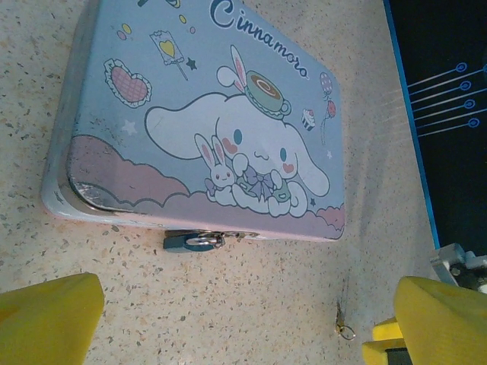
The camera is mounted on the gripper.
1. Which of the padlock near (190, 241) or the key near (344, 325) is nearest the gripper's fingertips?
the padlock
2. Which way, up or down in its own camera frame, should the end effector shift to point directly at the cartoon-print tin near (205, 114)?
up
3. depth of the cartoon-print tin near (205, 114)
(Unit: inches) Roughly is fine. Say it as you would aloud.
five inches
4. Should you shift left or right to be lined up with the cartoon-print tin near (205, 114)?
left
